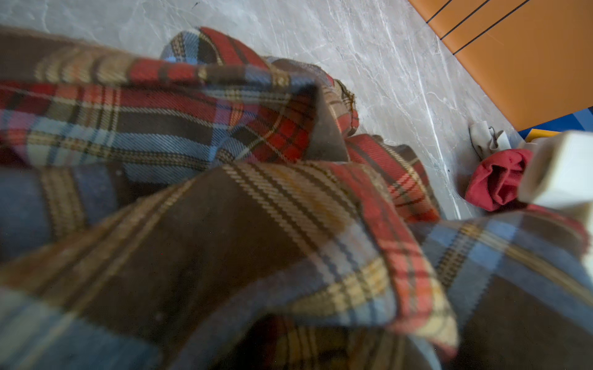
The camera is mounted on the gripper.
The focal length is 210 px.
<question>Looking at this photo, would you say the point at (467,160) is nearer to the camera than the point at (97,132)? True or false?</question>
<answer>false</answer>
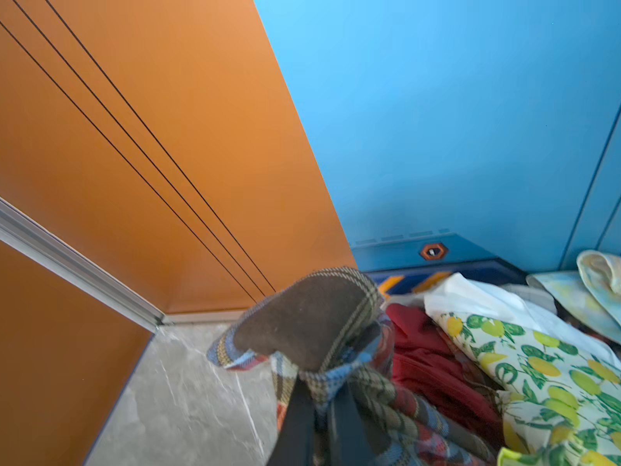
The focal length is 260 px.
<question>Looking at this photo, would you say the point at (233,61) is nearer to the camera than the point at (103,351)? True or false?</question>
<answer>true</answer>
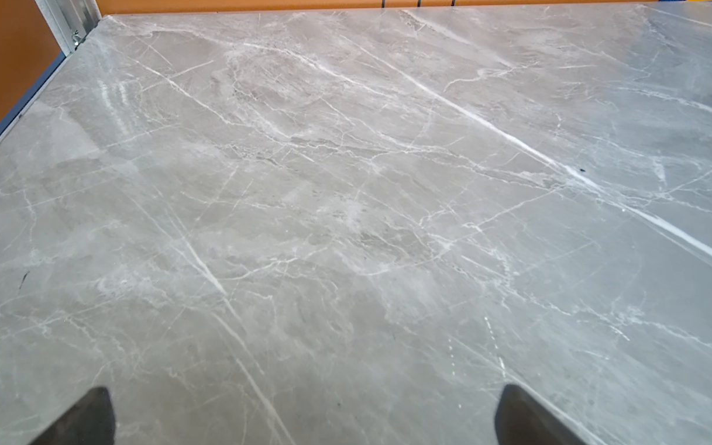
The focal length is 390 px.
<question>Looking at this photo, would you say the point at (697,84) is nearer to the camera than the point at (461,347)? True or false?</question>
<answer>false</answer>
